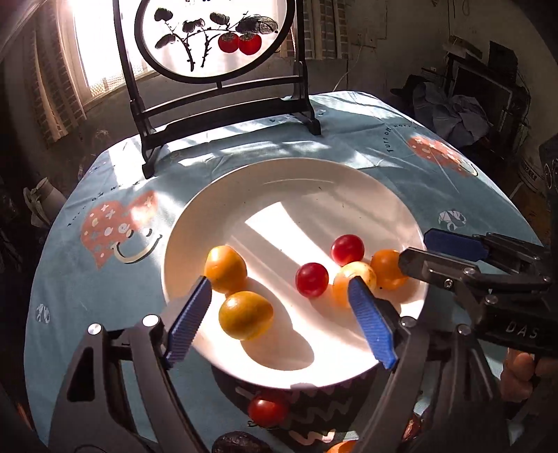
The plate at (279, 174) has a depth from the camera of 27.3 cm.
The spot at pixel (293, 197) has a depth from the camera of 26.5 cm.
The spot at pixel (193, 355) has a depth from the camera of 15.0 cm.
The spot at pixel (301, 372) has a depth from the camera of 12.5 cm.
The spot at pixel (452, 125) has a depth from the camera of 66.6 cm.
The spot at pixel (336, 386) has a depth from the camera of 13.0 cm.
